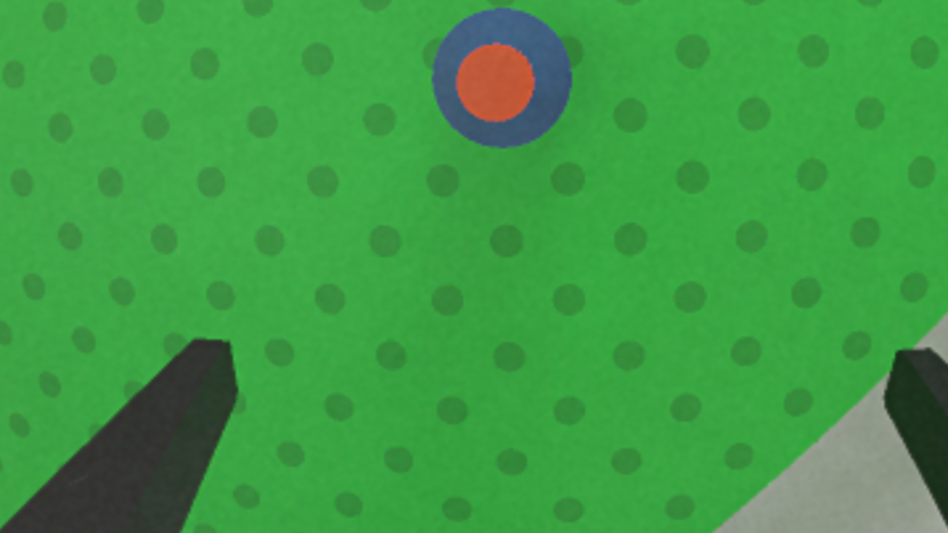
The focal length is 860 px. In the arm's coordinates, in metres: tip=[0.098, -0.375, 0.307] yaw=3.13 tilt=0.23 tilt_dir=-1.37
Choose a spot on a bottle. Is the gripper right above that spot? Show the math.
Bottle: at (501, 78)
Where the gripper would land: (560, 132)
Gap right in the image ≈ -0.024 m
Gap up in the image ≈ 0.035 m
Image right, in the arm's axes = (cos(yaw), sin(yaw)) = (cos(3.13), sin(3.13)) = (-1.000, 0.012)
Image up, in the arm's axes = (-sin(yaw), cos(yaw)) = (-0.012, -1.000)
Move = gap right × image right + gap up × image up = -0.024 × (-1.000, 0.012) + 0.035 × (-0.012, -1.000) = (0.024, -0.035) m
New position = tip + move = (0.098, -0.375) + (0.024, -0.035) = (0.122, -0.410) m
Distance to move = √(0.024² + (-0.035)²) = 0.042 m
Lined up (within 0.02 m)? 0.042 ≥ 0.02, so no
